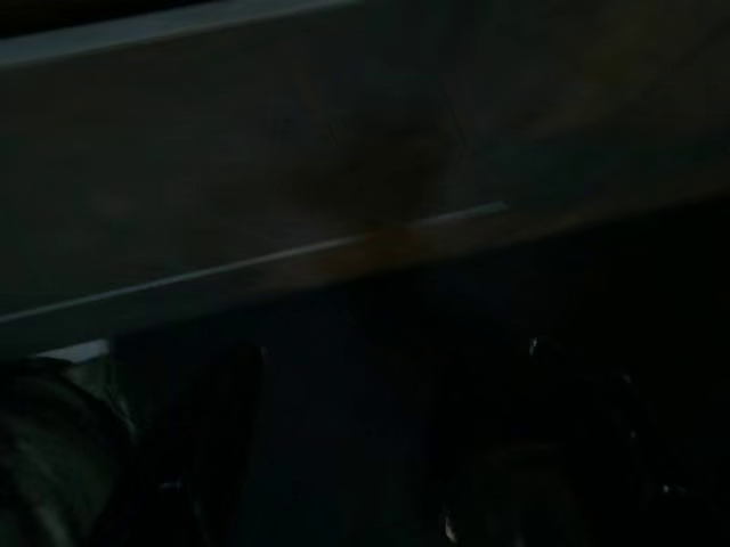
When the spot at (88, 392) and the spot at (34, 519) are compared by distance to the camera, the closer is the spot at (34, 519).
Between the spot at (37, 511) and the spot at (100, 399), the nearer to the camera turns out to be the spot at (37, 511).
Looking through the camera, the spot at (67, 473) is about 53.6 cm away.
Going straight from the spot at (34, 519) to the spot at (67, 473) covers 5.4 cm.
Measured in 3D, the distance from the spot at (88, 392) to the spot at (100, 399) is 1.9 cm.
